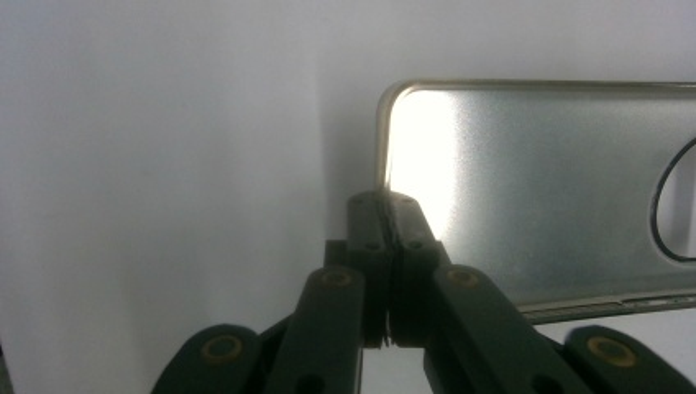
Input: What's the distance to the surface at [370, 66] from the camera position?
[A] 25.1 cm
[B] 12.7 cm
[C] 6.4 cm
[D] 49.6 cm
Output: [B]
Input: What's the distance to the pale table near [163, 163] from the camera position?
[A] 8.0 cm
[B] 12.1 cm
Output: [B]
Input: how far between the pale table near [163, 163] and the surface at [176, 329]
[A] 6.2 cm
[B] 2.7 cm
[C] 4.0 cm
Output: [A]
